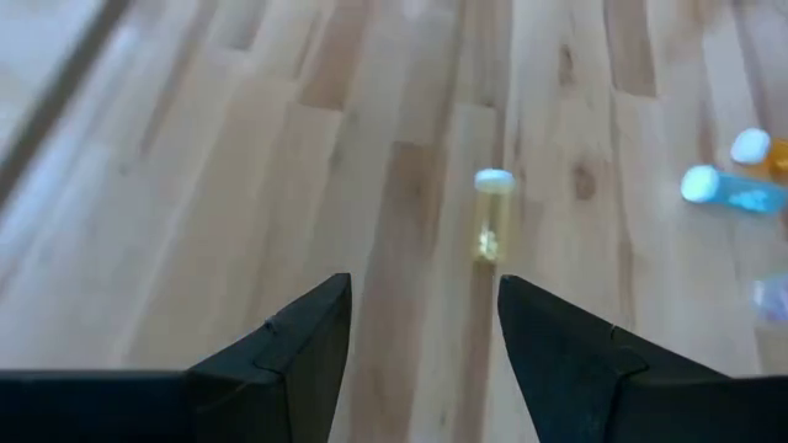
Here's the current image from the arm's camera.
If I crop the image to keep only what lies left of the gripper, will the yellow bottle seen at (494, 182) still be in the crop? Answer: No.
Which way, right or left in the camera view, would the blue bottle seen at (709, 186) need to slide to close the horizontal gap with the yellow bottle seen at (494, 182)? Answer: Left.
